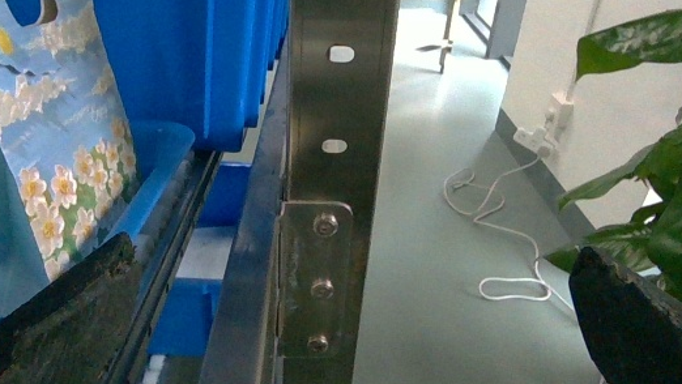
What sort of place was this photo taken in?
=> It's an indoor space with a smooth grey-green floor, next to a metal rack holding blue bins.
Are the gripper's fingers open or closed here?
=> The gripper is open, with its dark fingers far apart at the two sides of the view.
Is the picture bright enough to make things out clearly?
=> Yes, it's well lit
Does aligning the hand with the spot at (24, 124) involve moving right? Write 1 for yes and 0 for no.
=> 0
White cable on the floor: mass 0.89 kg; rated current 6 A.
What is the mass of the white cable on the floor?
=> 0.89 kg
